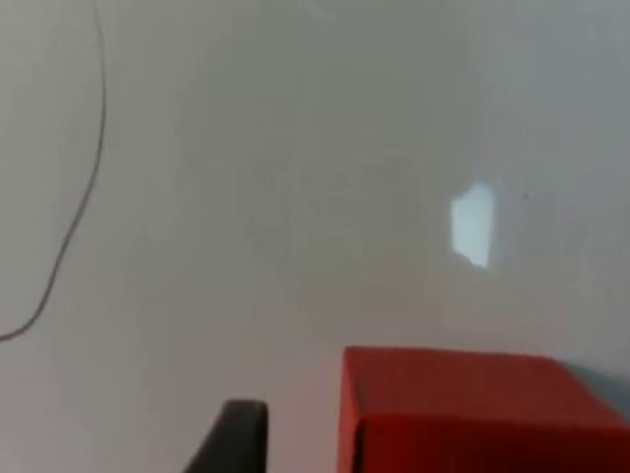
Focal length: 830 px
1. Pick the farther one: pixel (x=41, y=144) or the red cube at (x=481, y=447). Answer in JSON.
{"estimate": "pixel (x=41, y=144)"}
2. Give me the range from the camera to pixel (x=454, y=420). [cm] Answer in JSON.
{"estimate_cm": 13.7}
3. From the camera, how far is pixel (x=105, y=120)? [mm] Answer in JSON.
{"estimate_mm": 188}
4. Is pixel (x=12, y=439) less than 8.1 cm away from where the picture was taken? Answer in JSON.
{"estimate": false}
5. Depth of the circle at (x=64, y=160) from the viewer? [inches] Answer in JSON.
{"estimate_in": 7.4}
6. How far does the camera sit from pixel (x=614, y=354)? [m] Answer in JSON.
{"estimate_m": 0.188}
